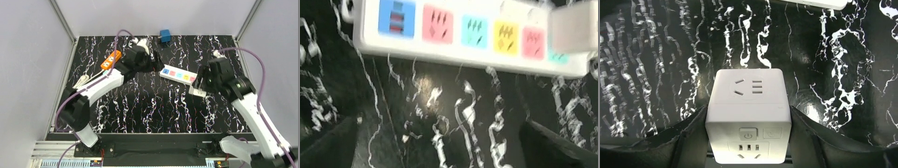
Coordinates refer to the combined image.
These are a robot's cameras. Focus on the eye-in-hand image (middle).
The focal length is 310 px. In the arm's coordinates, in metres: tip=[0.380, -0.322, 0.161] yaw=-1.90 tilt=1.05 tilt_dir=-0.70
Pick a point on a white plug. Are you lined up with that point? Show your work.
White plug: pixel (582, 27)
Where the gripper would land, going straight down: (350, 120)
Gap right in the picture ≈ 0.223 m
Gap up in the picture ≈ 0.100 m
Picture right, in the arm's axes = (cos(yaw), sin(yaw)) = (cos(-1.90), sin(-1.90)) = (-0.323, -0.946)
Picture up, in the arm's axes = (-sin(yaw), cos(yaw)) = (0.946, -0.323)
Move = gap right × picture right + gap up × picture up = 0.223 × (-0.323, -0.946) + 0.100 × (0.946, -0.323) = (0.023, -0.243) m
Target = tip + move = (0.380, -0.322) + (0.023, -0.243) = (0.403, -0.565) m
Length of the move = √(0.023² + (-0.243)²) = 0.244 m
Lined up (within 0.02 m)? 0.244 ≥ 0.02, so no
